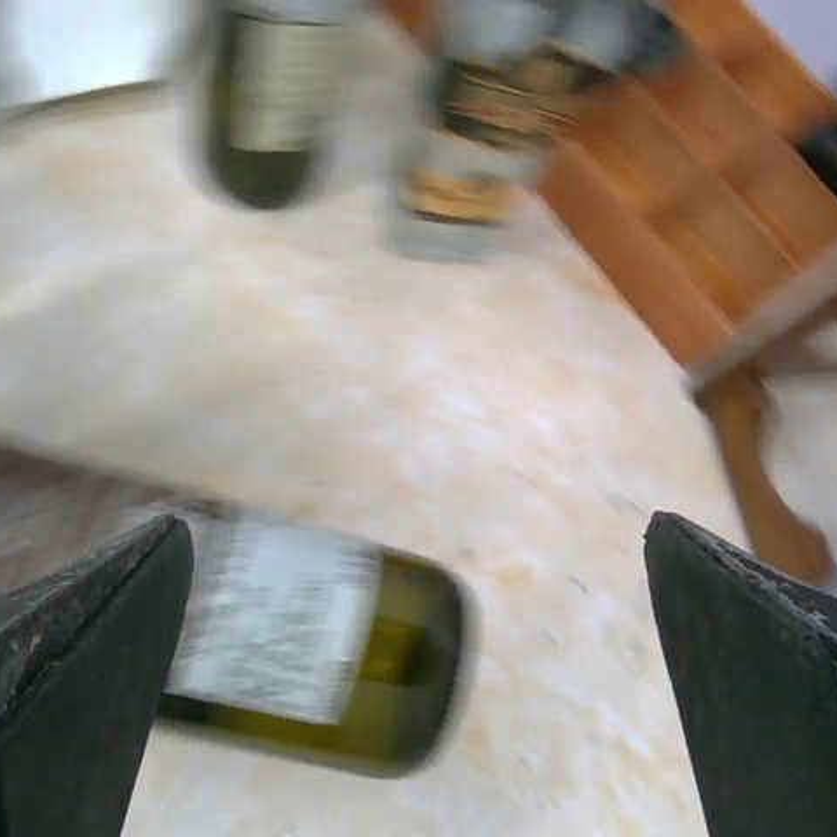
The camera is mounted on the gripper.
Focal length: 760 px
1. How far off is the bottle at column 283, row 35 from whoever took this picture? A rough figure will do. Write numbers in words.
three hundred twenty-four millimetres
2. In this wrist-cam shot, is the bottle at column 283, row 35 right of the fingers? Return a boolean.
false
